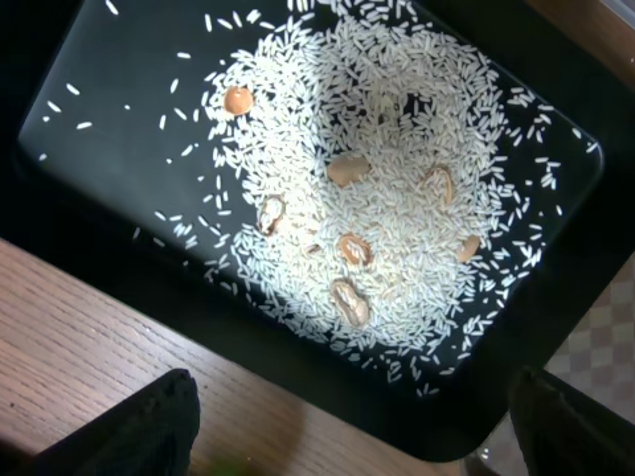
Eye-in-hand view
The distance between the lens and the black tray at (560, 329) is 19 centimetres.
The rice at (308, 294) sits 22 centimetres from the camera.
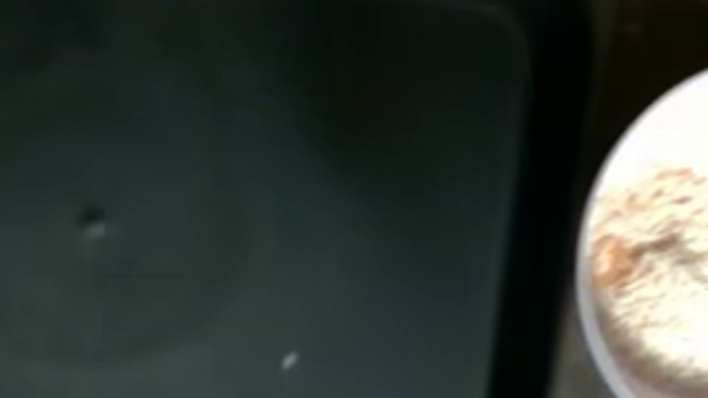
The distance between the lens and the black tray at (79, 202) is 27 centimetres.
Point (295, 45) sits 27 centimetres from the camera.
